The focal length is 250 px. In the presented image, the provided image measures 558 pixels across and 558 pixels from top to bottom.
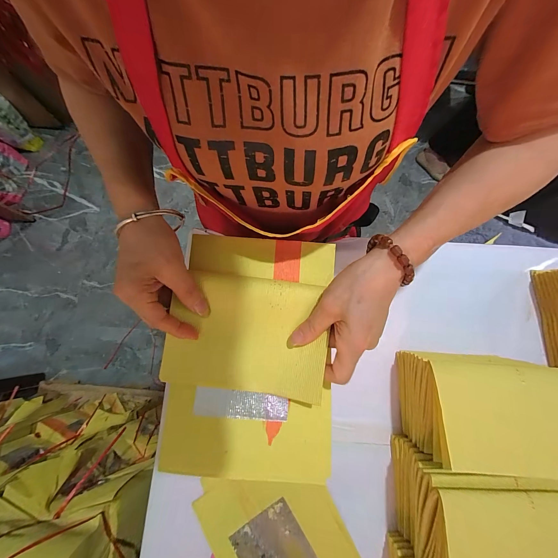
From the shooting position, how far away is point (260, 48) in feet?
0.432

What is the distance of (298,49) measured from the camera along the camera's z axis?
13.2 centimetres

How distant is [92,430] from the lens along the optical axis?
77.9 cm

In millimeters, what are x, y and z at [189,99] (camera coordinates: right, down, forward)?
(-54, -108, 153)

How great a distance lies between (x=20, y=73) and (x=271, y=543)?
2004 millimetres

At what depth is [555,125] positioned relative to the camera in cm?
19.1

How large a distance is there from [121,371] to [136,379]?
0.290 ft

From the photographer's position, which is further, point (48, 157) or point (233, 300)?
point (48, 157)

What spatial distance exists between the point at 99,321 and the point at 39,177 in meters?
0.989

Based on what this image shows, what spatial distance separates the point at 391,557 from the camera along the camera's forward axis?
1.116 ft

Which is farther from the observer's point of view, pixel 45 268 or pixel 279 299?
pixel 45 268

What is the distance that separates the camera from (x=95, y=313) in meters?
1.298

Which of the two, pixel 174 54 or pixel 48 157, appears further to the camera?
pixel 48 157

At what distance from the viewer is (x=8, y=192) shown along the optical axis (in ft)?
4.646

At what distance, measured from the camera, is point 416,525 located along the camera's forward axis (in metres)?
0.309

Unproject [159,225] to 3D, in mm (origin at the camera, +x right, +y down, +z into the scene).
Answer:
(-105, -47, 225)

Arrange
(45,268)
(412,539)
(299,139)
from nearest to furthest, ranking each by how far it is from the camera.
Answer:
1. (299,139)
2. (412,539)
3. (45,268)

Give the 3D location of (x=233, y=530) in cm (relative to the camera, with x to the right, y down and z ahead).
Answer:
(-6.2, 34.2, 34.7)

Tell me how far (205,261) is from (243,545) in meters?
0.384

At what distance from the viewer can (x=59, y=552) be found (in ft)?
1.202

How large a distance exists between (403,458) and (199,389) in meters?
0.303

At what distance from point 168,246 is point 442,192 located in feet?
0.797

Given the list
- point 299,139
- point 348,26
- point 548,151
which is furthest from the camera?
point 548,151
